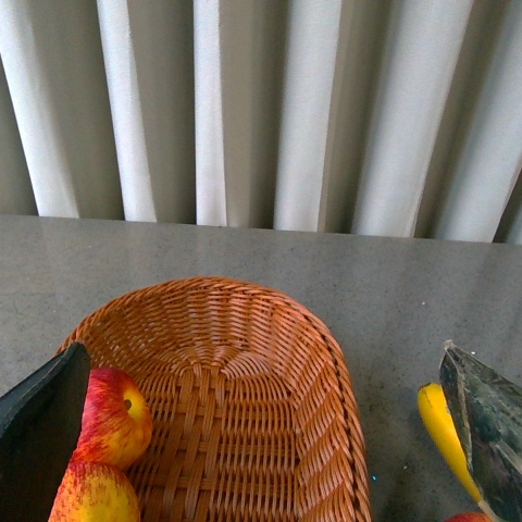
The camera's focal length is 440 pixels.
Centering the tool tip on the apple near <116, 418> calls for a sideways translation of 7.6 cm to the left.
Distance from the claw tips to the wicker basket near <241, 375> is estimated at 31.2 cm.
In the eye-in-hand camera, the up/down gap between the gripper's aim and the apple near <116, 418> is 15.6 cm down.
